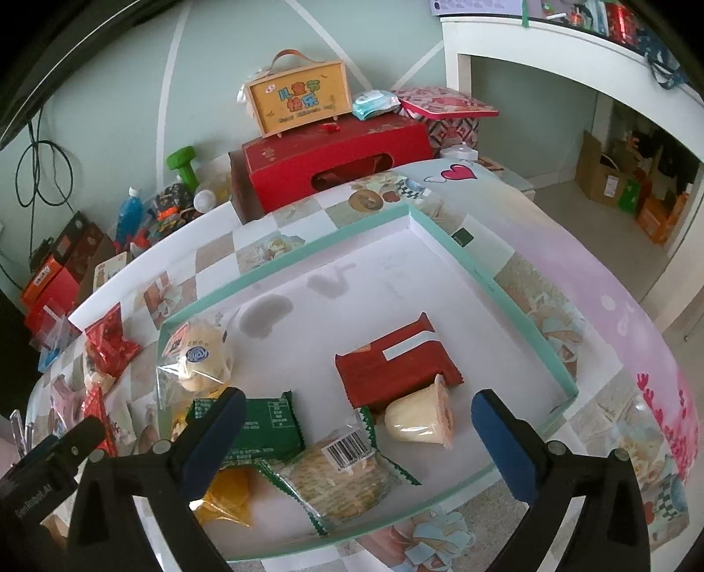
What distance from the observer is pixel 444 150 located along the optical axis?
0.484m

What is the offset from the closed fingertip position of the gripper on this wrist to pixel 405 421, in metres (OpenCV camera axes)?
(0.027, 0.027, 0.016)

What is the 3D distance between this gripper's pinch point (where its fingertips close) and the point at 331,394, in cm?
7.1

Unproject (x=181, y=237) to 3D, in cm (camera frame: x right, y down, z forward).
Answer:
(-25.9, -10.8, 32.9)

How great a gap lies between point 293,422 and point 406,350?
90mm

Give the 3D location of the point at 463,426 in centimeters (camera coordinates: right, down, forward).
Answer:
(7.2, 7.8, 16.1)

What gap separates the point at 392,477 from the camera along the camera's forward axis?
0.137m

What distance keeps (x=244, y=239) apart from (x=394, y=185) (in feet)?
0.681

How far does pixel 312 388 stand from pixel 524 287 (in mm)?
188

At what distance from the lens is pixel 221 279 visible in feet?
0.946

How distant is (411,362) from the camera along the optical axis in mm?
168

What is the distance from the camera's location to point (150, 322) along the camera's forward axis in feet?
0.897

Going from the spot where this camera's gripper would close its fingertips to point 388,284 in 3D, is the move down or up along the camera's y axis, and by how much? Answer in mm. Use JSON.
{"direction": "up", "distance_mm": 59}

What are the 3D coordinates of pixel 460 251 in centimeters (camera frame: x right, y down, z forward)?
(8.8, -5.0, 21.3)

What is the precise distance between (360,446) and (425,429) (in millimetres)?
38

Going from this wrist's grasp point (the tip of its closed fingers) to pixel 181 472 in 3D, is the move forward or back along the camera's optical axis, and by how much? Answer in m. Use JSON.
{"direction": "back", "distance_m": 0.076}

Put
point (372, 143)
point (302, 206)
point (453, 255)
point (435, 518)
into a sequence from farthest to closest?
point (372, 143) > point (302, 206) > point (453, 255) > point (435, 518)

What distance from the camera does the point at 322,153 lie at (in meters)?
0.388

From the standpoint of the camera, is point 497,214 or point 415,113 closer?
point 497,214

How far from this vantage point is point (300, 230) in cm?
30.8

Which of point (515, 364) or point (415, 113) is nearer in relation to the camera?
point (515, 364)

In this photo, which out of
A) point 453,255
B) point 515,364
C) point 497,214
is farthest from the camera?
point 497,214

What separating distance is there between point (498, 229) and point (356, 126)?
1.145 feet

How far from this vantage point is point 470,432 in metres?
0.158

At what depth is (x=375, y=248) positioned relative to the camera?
267mm

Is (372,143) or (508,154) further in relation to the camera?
(508,154)

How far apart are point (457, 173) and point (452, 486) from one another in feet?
1.236
